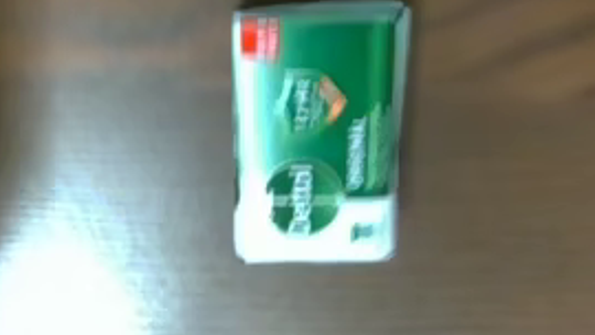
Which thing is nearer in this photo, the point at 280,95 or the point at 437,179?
the point at 280,95

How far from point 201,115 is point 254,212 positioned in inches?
1.70

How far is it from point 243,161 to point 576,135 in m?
0.123

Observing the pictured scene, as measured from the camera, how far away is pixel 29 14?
9.77 inches

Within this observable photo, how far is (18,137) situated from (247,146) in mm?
91

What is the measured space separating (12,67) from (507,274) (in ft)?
0.673

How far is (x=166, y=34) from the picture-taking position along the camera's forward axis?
253mm

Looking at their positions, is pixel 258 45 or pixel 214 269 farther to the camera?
pixel 214 269

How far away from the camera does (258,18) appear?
0.228 metres

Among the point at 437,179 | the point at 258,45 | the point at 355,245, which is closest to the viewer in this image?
the point at 258,45

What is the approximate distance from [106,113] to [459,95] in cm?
12.8

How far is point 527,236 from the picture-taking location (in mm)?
284

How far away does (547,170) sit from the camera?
0.904 ft

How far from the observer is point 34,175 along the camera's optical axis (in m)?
0.267

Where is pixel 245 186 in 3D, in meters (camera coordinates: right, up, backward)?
(-0.018, -0.006, -0.244)

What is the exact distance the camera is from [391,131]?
0.240 metres

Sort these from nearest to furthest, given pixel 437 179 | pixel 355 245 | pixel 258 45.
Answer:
1. pixel 258 45
2. pixel 355 245
3. pixel 437 179

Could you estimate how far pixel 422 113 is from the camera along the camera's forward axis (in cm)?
26.6

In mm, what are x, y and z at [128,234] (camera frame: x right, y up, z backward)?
(-67, -26, -276)

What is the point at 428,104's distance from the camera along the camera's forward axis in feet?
0.870

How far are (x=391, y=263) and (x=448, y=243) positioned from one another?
2.3 cm

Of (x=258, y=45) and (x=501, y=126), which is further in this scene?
(x=501, y=126)

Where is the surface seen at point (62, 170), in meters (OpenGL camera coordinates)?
(-0.090, -0.001, -0.267)
